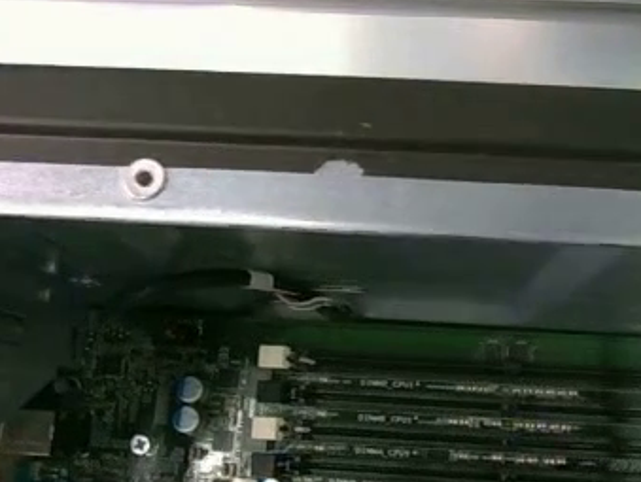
the spot at (619, 227) camera depth: 0.083 m
camera range to the spot at (407, 269): 0.171 m
nearer to lens (the spot at (201, 21) / the spot at (180, 310)): the spot at (180, 310)
the spot at (619, 227) → the spot at (201, 21) length: 0.235 m
the spot at (615, 447) z-depth: 0.216 m
the spot at (214, 413) distance from viewpoint: 0.235 m
the spot at (570, 42) depth from viewpoint: 0.274 m
real distance the spot at (214, 413) to the spot at (407, 269): 0.095 m
